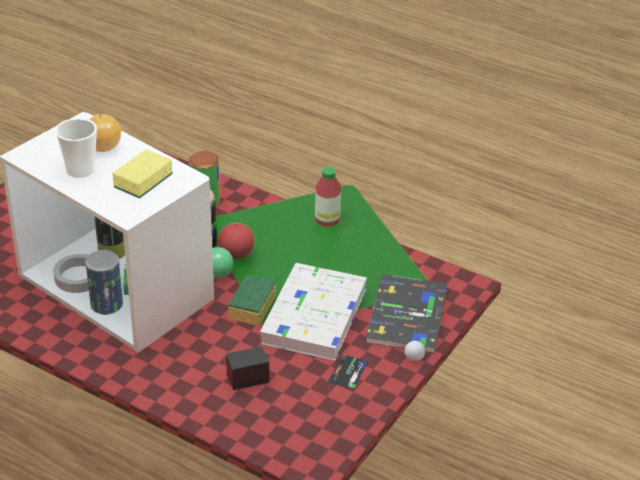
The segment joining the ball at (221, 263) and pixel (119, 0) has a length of 2.7 meters.
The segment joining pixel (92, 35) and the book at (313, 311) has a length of 2.7 meters.
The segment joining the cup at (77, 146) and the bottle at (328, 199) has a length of 0.6 meters.
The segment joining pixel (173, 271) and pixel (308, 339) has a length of 0.3 meters.
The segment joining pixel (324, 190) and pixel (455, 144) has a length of 1.7 meters.
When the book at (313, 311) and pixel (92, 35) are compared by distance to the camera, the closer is the book at (313, 311).
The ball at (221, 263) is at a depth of 2.7 meters.
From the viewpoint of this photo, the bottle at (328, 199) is 2.9 meters away.
